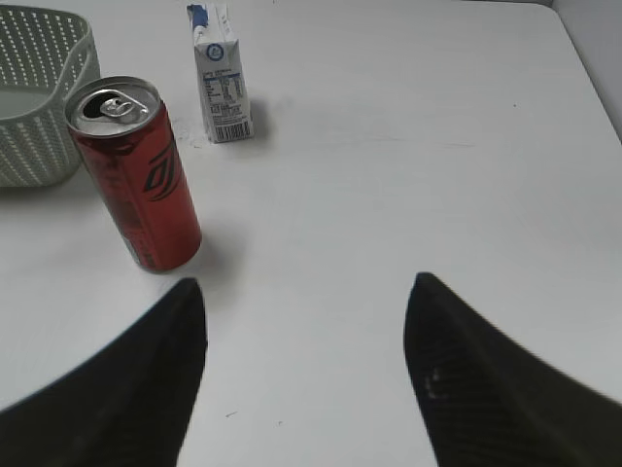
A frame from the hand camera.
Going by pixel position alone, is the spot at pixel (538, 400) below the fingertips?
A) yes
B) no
A
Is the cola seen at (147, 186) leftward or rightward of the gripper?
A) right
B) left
B
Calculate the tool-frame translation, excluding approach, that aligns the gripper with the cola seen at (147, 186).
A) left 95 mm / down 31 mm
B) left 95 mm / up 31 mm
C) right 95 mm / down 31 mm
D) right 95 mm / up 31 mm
A
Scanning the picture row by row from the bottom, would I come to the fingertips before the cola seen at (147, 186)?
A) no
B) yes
B
